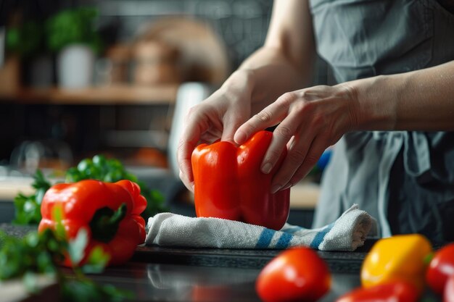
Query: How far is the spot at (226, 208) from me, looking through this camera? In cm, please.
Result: Estimated at 114.5 centimeters.
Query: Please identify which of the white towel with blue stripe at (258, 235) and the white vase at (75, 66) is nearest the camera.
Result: The white towel with blue stripe is in front.
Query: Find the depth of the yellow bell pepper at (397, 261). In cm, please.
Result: Estimated at 85.7 centimeters.
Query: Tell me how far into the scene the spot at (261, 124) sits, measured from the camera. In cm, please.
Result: Somewhere near 110.5 centimeters.
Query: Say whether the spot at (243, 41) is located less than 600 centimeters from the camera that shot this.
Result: yep
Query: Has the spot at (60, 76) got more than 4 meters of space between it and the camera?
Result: nope
